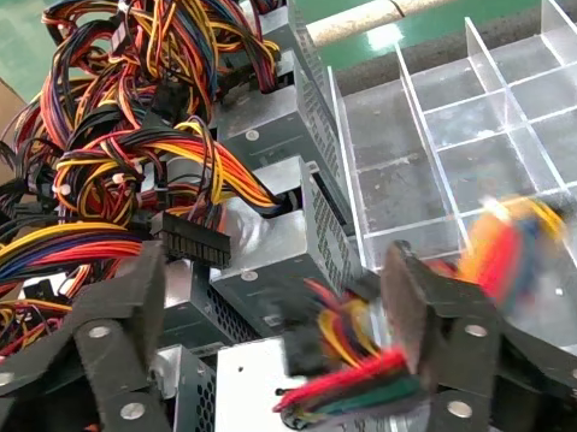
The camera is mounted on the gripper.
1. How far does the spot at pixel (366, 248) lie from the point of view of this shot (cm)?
47.4
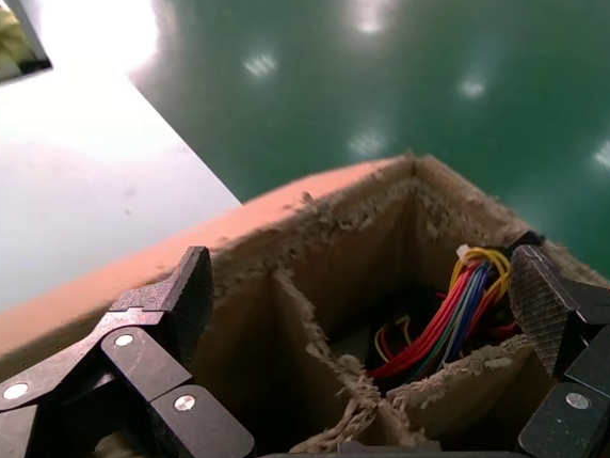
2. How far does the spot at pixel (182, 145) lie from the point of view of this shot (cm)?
69.1
